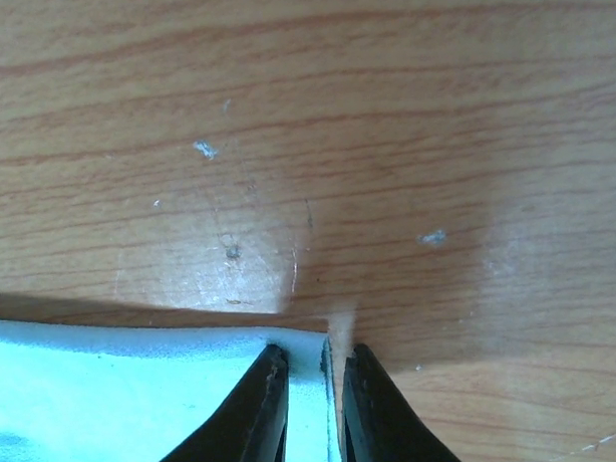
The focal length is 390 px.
The depth of the surface at (113,299) is 10 cm.
From where the picture was taken, the surface at (18,205) is about 9 cm away.
A string stretched from the surface at (18,205) to the surface at (88,137) would measure 3 cm.
